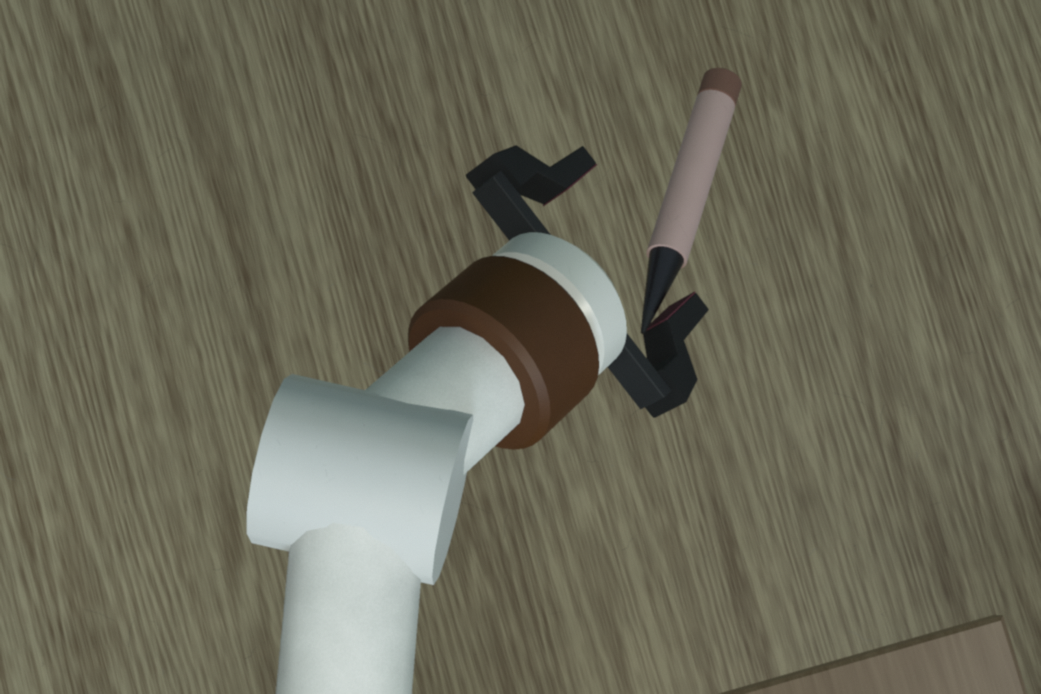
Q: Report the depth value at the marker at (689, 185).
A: Approximately 0.95 metres.
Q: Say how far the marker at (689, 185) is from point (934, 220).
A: Roughly 0.86 metres in a straight line.
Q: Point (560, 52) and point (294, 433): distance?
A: approx 1.05 metres
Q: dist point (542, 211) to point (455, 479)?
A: Close to 0.99 metres.
